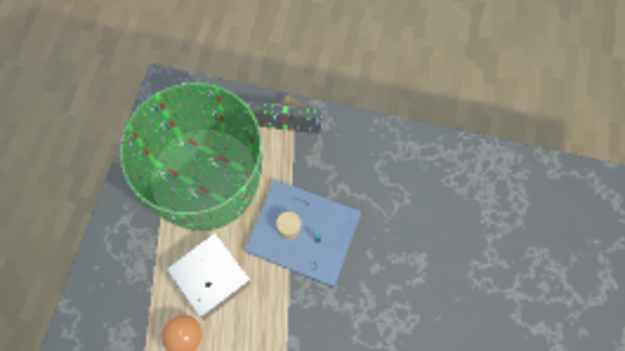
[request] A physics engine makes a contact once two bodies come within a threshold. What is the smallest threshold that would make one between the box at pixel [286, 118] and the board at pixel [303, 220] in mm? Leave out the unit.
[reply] 110
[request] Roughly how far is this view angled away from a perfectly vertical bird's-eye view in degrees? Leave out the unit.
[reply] 19
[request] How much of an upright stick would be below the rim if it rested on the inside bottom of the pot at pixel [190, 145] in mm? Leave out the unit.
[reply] 165
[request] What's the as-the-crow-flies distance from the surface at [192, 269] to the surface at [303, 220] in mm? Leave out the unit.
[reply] 218
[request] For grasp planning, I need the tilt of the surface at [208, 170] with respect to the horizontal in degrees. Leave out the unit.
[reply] 0
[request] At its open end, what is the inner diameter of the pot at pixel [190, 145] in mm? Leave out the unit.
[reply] 230
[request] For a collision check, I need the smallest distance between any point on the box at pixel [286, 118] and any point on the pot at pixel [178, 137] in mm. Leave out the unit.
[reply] 28
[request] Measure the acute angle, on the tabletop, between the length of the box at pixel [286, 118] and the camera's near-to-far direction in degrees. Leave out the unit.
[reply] 88
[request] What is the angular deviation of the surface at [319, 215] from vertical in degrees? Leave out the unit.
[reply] 89
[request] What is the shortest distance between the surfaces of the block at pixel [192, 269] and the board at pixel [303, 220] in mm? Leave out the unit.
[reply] 26
